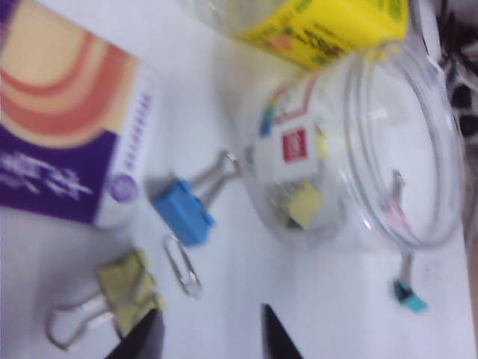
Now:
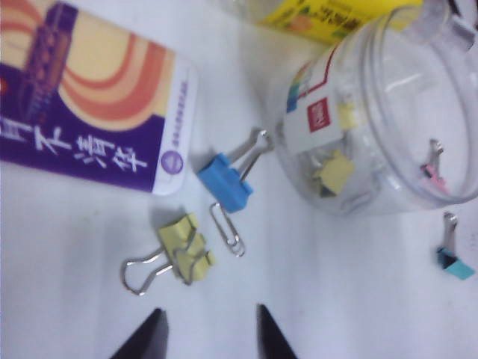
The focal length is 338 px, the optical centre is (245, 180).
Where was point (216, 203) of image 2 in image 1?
[172, 235]
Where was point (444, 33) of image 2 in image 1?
[423, 72]
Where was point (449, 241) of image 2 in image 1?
[406, 275]
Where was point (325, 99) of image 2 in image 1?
[303, 129]
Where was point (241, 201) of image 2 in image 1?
[201, 234]
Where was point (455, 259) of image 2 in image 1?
[410, 293]
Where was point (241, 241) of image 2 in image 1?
[197, 279]
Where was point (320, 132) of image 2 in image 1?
[295, 163]
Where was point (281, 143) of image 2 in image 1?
[250, 170]
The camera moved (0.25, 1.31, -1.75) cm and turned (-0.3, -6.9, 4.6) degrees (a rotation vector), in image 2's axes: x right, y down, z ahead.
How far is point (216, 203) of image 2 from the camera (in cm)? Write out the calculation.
Same point in image 1: (172, 235)
Lens distortion: small
With the camera's turn undone = (172, 235) rotated by (0.3, 6.9, -4.6) degrees = (218, 236)
Disparity in y = 236 − 203 = 33 px
Pixels from centre = 236 − 180 = 56 px
Depth = (focal length × move down − pixels from centre × move ahead) / disparity = (338 × 1.31 − 56 × (-1.75)) / 33 = (442.78 − (-98)) / 33 = 540.78 / 33 = 16.4 cm
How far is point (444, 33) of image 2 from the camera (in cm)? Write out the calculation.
Same point in image 1: (423, 72)
Lens distortion: small
With the camera's turn undone = (423, 72) rotated by (0.3, 6.9, -4.6) degrees = (469, 45)
Disparity in x = 469 − 444 = 25 px
Pixels from centre = 469 − 245 = 224 px
Depth = (focal length × move right − pixels from centre × move ahead) / disparity = (338 × 0.25 − 224 × (-1.75)) / 25 = (84.5 − (-392)) / 25 = 476.5 / 25 = 19.1 cm
